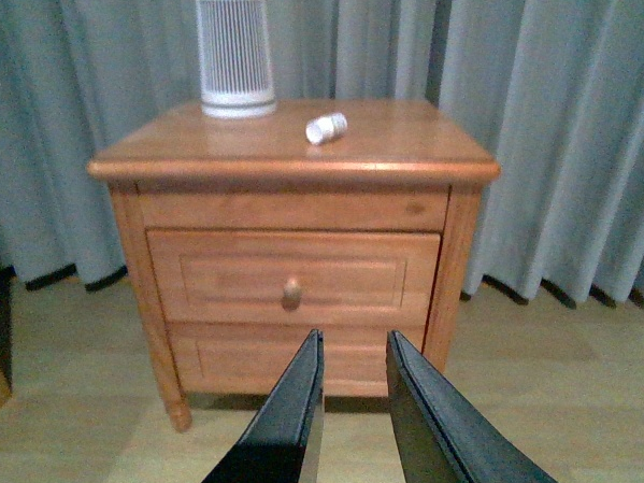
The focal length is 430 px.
How far would I have to move to get from the large white ribbed cylinder at 234,53 to the medicine bottle at 327,128 in a straight line in mm? Reply in plain English.
Answer: Looks like 233 millimetres.
What's the distance from my viewpoint to the large white ribbed cylinder at 234,53 in mm? Reply in plain English.
Answer: It's 661 millimetres away.
What's the distance to pixel 528,28 from the camera position in mm? Reply in plain English.
Answer: Close to 775 millimetres.
Which is farther away in this picture, pixel 147,38 or pixel 410,313? Reply in plain English.
Answer: Pixel 147,38 is farther.
quick check: the medicine bottle at 327,128 or pixel 56,467 closer to cam? Reply in plain English.
Answer: I'd say the medicine bottle at 327,128.
Tell me the distance from the viewpoint to pixel 430,67. Use mm. Reply in plain English.
Answer: Roughly 860 millimetres from the viewpoint.
